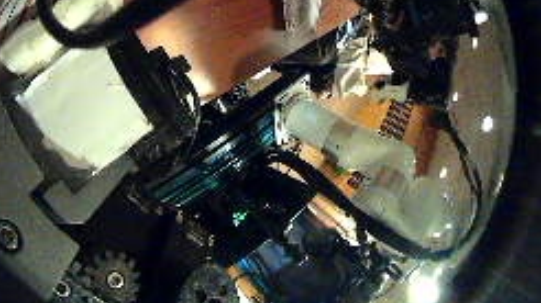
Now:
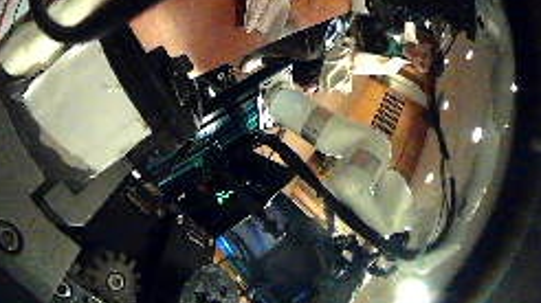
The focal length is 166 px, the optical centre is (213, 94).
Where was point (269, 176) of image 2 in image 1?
[288, 196]
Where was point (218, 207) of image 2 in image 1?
[235, 229]
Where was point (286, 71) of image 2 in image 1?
[302, 81]
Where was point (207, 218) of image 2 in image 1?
[223, 240]
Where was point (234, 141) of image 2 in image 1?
[249, 160]
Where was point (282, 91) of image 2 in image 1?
[298, 103]
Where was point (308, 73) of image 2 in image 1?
[321, 78]
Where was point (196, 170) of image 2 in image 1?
[212, 192]
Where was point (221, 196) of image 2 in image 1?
[236, 218]
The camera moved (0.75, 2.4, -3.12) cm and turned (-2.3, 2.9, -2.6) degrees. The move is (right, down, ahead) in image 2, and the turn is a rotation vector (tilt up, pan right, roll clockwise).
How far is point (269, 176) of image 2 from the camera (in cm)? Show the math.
Match in image 1: (288, 196)
Lens distortion: too large to triangulate
Depth by eye ≈ 39.2 cm
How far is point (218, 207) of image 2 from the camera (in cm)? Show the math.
Match in image 1: (235, 229)
Lens distortion: too large to triangulate
Depth by eye ≈ 37.9 cm
